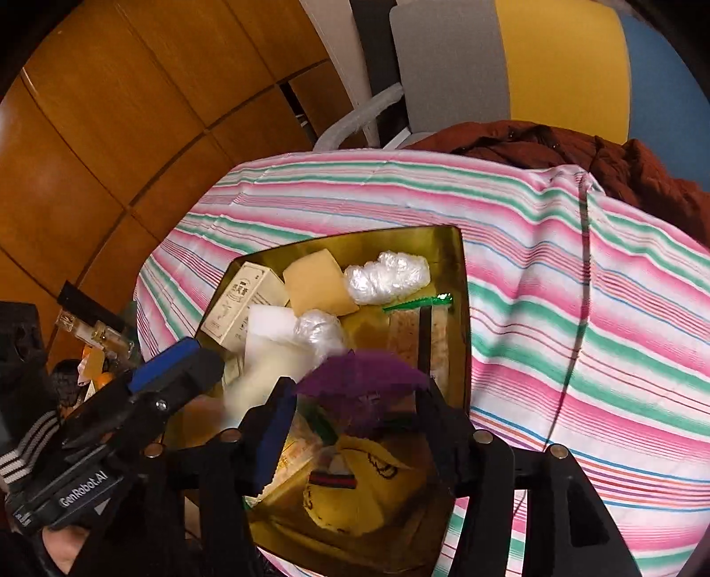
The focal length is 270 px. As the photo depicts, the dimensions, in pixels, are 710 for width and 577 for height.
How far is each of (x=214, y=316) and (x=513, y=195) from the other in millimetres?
381

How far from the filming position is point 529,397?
0.549ft

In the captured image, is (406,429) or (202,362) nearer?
(202,362)

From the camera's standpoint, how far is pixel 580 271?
197 mm

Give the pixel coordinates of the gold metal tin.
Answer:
[457,266]

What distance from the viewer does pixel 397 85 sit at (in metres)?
0.71

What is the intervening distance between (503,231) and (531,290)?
0.08 meters

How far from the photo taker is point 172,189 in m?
0.70

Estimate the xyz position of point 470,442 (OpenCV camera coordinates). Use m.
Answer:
(0.037, 0.041, 0.074)

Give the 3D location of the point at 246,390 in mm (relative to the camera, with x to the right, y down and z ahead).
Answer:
(-92, 68, 217)

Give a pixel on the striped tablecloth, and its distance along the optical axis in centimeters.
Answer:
(577,284), 19.3 centimeters

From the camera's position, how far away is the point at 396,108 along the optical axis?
2.772 ft

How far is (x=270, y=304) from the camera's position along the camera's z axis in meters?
0.28

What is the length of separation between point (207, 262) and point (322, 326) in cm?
35.6

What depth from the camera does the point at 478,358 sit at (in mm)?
209

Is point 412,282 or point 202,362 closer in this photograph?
point 202,362

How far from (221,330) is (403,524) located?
0.800 feet

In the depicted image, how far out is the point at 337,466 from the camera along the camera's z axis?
147 millimetres

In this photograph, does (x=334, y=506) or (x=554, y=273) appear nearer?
(x=334, y=506)
